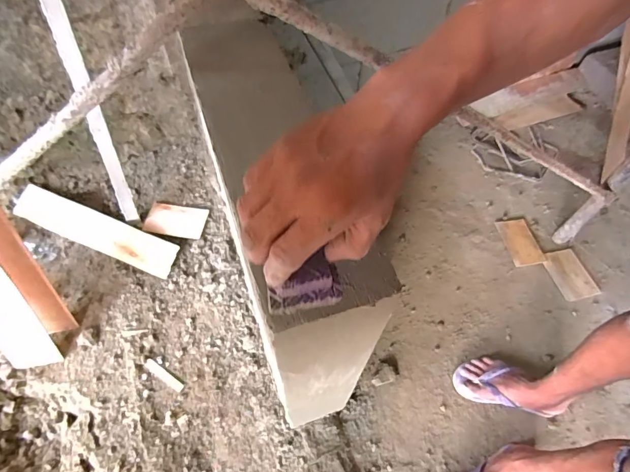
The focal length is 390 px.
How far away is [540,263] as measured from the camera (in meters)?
1.177

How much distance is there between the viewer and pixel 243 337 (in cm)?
101.4

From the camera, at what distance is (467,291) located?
1.130 metres

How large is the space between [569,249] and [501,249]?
0.689 feet

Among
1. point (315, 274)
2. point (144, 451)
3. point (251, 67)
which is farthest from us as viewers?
point (144, 451)

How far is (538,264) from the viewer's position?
1175 millimetres

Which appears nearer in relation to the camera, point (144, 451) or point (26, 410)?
point (144, 451)

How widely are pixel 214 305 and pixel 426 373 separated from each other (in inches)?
22.94

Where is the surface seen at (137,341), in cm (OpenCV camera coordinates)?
(-46.2, 27.5, 102.6)

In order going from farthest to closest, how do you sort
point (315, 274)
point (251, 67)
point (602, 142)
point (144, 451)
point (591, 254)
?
point (602, 142), point (591, 254), point (144, 451), point (251, 67), point (315, 274)

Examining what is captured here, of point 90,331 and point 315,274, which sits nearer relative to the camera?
point 315,274

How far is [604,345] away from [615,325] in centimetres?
4.1

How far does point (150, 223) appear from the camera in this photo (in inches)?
46.72

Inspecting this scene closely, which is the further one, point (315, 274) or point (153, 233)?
point (153, 233)

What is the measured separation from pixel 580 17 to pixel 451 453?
0.923 meters

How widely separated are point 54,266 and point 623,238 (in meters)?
1.728

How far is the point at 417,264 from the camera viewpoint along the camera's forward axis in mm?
1168

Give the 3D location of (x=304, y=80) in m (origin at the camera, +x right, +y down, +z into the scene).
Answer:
(-0.030, -0.450, 1.136)

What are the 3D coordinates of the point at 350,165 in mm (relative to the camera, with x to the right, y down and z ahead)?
(24, -47, 260)

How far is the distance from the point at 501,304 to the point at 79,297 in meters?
1.185

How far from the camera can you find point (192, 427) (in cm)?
92.3

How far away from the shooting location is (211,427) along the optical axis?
0.920 metres

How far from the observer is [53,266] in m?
1.145
